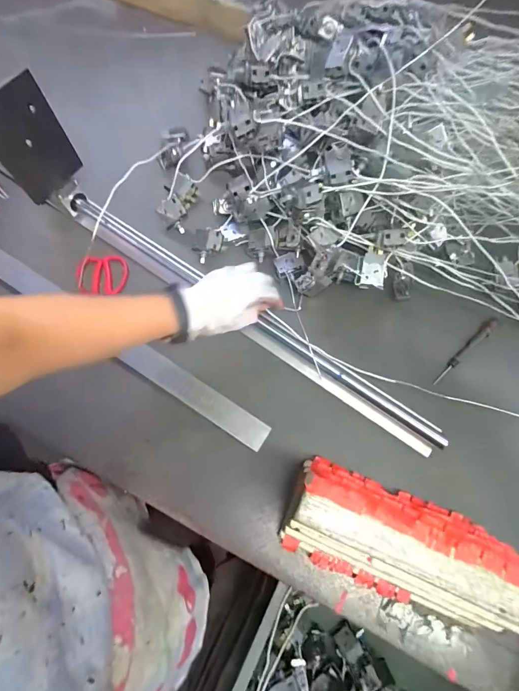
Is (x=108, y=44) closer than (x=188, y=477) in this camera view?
No

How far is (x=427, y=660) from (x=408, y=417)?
269mm

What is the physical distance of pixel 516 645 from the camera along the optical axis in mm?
409

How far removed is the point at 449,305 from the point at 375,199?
196 millimetres

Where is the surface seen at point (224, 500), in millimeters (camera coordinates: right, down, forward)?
(-46, 203, 463)

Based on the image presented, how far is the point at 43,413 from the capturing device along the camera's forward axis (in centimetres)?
47.6

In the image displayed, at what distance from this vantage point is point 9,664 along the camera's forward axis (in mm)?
202

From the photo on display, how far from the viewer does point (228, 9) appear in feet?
2.379

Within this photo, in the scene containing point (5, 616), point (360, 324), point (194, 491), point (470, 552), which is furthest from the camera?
point (360, 324)

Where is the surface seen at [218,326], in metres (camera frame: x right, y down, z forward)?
(-0.051, -0.023, 0.436)

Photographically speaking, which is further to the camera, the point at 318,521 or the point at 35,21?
the point at 35,21

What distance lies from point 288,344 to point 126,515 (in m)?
0.310

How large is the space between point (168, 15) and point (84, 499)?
95.4 centimetres

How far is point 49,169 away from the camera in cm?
53.1

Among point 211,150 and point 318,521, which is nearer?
point 318,521

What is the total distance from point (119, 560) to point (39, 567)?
0.136 metres

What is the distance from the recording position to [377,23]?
57.2 centimetres

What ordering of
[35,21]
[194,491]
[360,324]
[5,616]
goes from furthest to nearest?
[35,21] > [360,324] > [194,491] > [5,616]

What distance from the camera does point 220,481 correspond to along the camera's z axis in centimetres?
47.3

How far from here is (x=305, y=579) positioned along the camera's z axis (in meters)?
0.426

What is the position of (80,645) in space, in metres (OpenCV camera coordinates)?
(-0.133, 0.223, 0.264)

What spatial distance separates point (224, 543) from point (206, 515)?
4.0 cm

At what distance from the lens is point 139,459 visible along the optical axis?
47.9 centimetres
